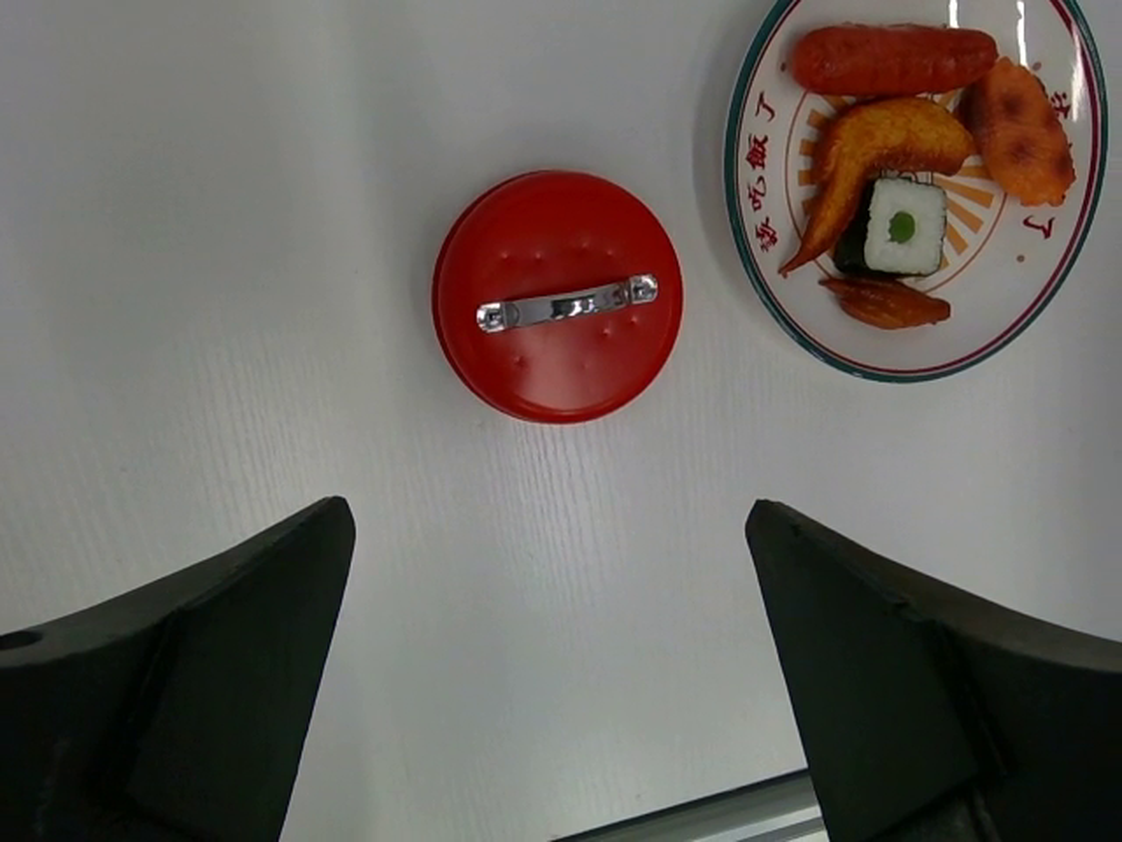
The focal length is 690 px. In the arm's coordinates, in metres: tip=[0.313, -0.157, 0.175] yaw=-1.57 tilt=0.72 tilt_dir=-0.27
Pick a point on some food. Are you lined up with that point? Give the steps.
Food: at (851, 60)
Where the gripper would land if it went straight down: (473, 406)
Error right in the picture: about 0.152 m
Error up in the picture: about 0.148 m
Picture right, in the arm's axes = (cos(yaw), sin(yaw)) = (cos(-1.57), sin(-1.57)) = (0.001, -1.000)
Picture up, in the arm's axes = (-sin(yaw), cos(yaw)) = (1.000, 0.001)
Move = error right * picture right + error up * picture up = 0.152 * (0.001, -1.000) + 0.148 * (1.000, 0.001) = (0.148, -0.152) m
Goal = tip + move = (0.313, -0.157) + (0.148, -0.152) = (0.461, -0.309) m
Length of the move = sqrt(0.148^2 + (-0.152)^2) = 0.212 m
Lined up (within 0.02 m)? 0.212 >= 0.02, so no
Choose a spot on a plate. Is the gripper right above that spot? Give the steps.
Plate: at (1010, 255)
Where the gripper would land if it went straight down: (473, 406)
Error right in the picture: about 0.268 m
Error up in the picture: about 0.075 m
Picture right, in the arm's axes = (cos(yaw), sin(yaw)) = (cos(-1.57), sin(-1.57)) = (0.001, -1.000)
Picture up, in the arm's axes = (-sin(yaw), cos(yaw)) = (1.000, 0.001)
Move = error right * picture right + error up * picture up = 0.268 * (0.001, -1.000) + 0.075 * (1.000, 0.001) = (0.075, -0.268) m
Goal = tip + move = (0.313, -0.157) + (0.075, -0.268) = (0.388, -0.425) m
Length of the move = sqrt(0.075^2 + (-0.268)^2) = 0.278 m
Lined up (within 0.02 m)? 0.278 >= 0.02, so no
